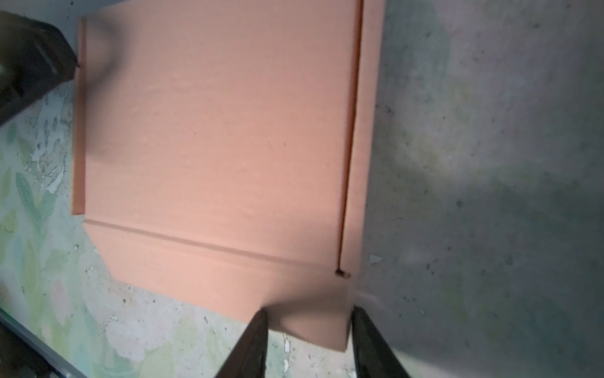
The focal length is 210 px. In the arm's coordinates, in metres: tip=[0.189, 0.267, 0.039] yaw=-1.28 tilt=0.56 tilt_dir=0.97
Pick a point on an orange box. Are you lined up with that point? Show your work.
Orange box: at (225, 95)
Spot straight below the gripper: (304, 320)
Gap right in the picture: about -0.027 m
Gap up in the picture: about 0.088 m
Picture right, in the arm's axes = (cos(yaw), sin(yaw)) = (cos(-1.28), sin(-1.28)) = (0.287, -0.958)
Picture up, in the arm's axes = (-sin(yaw), cos(yaw)) = (0.958, 0.287)
Move = gap right * picture right + gap up * picture up = -0.027 * (0.287, -0.958) + 0.088 * (0.958, 0.287) = (0.077, 0.051) m
Goal = tip + move = (0.189, 0.267) + (0.077, 0.051) = (0.266, 0.318) m
Distance to move = sqrt(0.077^2 + 0.051^2) = 0.092 m
Lined up (within 0.02 m)? 0.092 >= 0.02, so no
